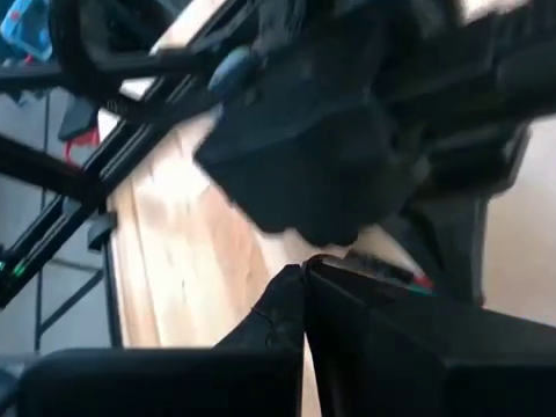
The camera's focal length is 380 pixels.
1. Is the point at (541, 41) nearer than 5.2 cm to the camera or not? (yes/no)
no
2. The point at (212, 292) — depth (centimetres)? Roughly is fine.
32 cm
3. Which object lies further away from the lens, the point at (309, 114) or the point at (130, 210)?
the point at (130, 210)
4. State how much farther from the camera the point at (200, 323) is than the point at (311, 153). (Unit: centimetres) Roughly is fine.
23 cm
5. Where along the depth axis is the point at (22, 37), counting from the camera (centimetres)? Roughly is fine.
181 cm
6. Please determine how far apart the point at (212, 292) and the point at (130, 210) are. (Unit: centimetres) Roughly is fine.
18 cm
